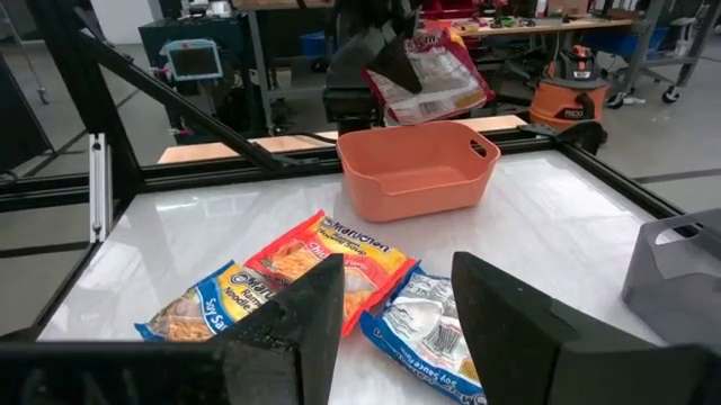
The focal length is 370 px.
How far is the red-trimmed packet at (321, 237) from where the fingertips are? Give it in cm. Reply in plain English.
roughly 29.9 centimetres
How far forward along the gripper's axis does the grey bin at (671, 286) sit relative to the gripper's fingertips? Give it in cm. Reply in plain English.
The grey bin: 16.6 centimetres.
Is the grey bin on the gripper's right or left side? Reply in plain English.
Right, judging by the image.
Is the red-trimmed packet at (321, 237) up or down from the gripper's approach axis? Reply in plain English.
The gripper should go down.
